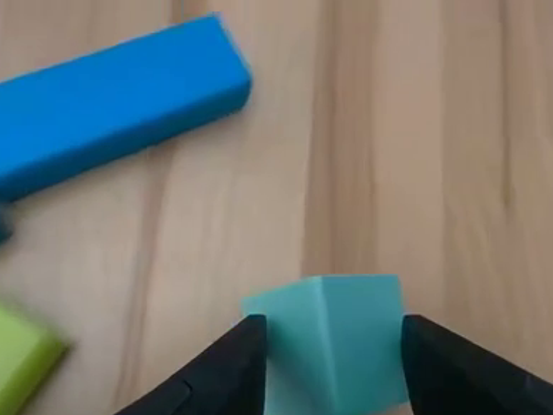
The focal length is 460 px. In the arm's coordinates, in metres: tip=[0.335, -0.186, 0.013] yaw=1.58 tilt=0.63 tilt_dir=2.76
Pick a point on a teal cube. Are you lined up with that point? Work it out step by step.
Teal cube: pixel (329, 347)
Going straight down, the gripper lands at: (330, 342)
Error right in the image ~ -0.005 m
Error up in the image ~ -0.002 m
Image right, in the arm's axes = (cos(yaw), sin(yaw)) = (cos(1.58), sin(1.58)) = (-0.009, 1.000)
Image up, in the arm's axes = (-sin(yaw), cos(yaw)) = (-1.000, -0.009)
Move = error right * image right + error up * image up = -0.005 * (-0.009, 1.000) + (-0.002) * (-1.000, -0.009) = (0.002, -0.005) m
Goal = tip + move = (0.335, -0.186) + (0.002, -0.005) = (0.337, -0.191) m
Length of the move = sqrt(0.002**2 + (-0.005)**2) = 0.005 m
Lined up (within 0.02 m)? 0.005 < 0.02, so yes
